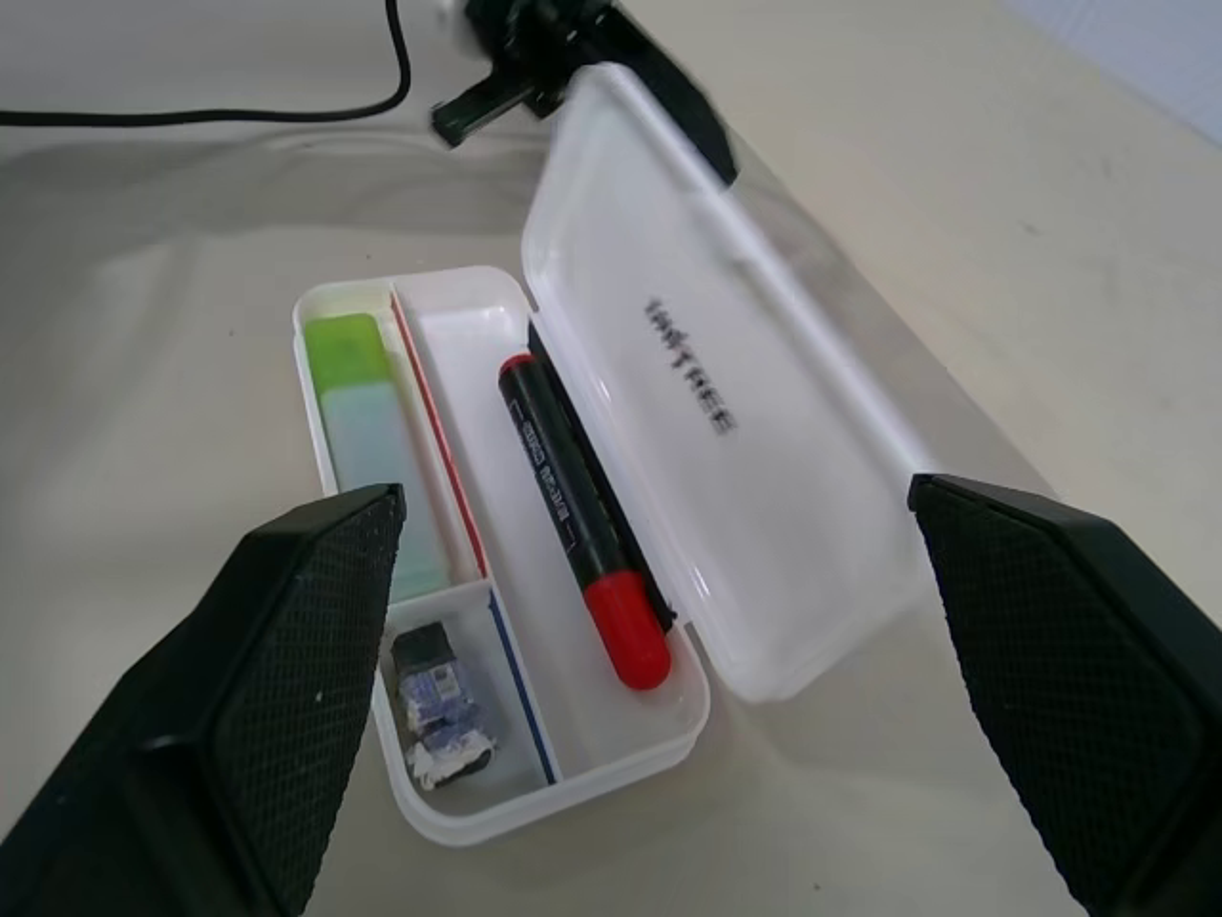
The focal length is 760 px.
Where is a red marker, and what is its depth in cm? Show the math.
Location: (571, 516)
Edges: (558, 533), (604, 514)
Apparent size = √((604 - 558)² + (533 - 514)²) = 50 px
Physical size ≈ 1.6 cm
Depth = focal length · physical size / apparent size = 760 · 1.6 / 50 = 24.3 cm
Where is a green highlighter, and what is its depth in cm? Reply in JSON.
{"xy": [361, 411], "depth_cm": 26.7}
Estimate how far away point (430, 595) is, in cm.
22.9
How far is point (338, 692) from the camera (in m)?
0.077
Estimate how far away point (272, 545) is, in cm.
7.3
